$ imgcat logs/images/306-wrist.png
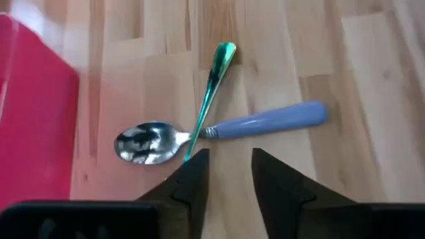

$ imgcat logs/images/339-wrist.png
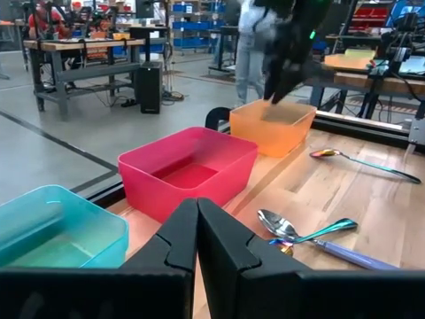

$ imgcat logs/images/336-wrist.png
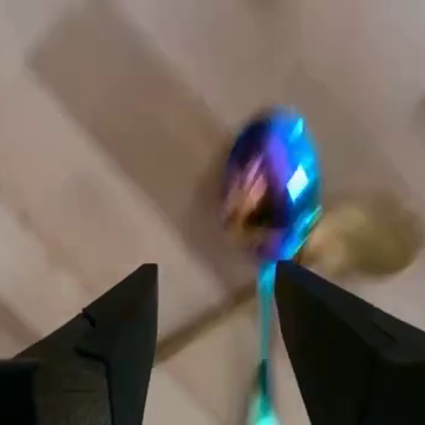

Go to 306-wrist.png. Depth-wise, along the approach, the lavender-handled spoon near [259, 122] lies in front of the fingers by 57 millimeters.
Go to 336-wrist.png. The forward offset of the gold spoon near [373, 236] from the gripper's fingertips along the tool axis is 46 millimeters.
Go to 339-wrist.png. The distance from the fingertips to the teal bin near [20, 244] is 259 millimeters.
